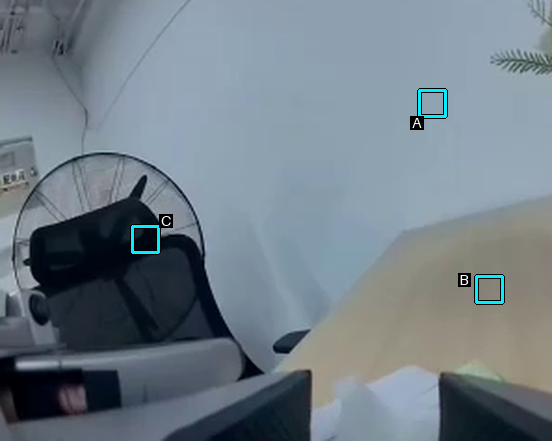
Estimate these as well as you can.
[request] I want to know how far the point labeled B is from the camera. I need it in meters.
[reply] 0.285
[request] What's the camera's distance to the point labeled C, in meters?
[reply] 0.830
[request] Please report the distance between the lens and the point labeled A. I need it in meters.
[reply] 0.713
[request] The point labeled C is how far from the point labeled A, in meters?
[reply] 0.913
